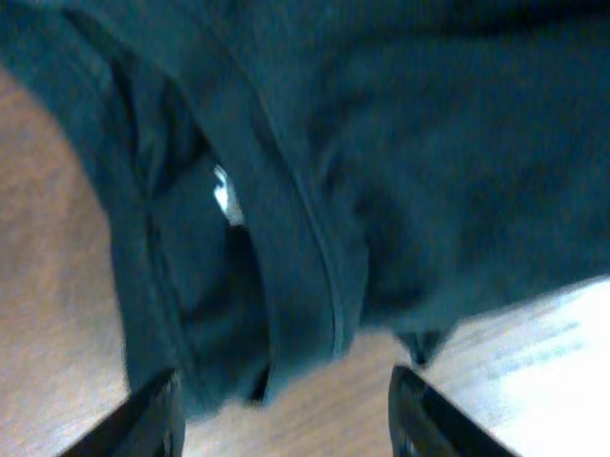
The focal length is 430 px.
Input: fingertips to the fabric at column 455, row 143, forward component along the gripper's axis only?
Output: about 6.8 centimeters
Input: Is it an upward or downward move in the gripper's image to point at the fabric at column 455, row 143?
Output: up
Input: Compute the lateral displacement of the fabric at column 455, row 143 from the center of the fingertips.
Output: right by 5.5 centimeters
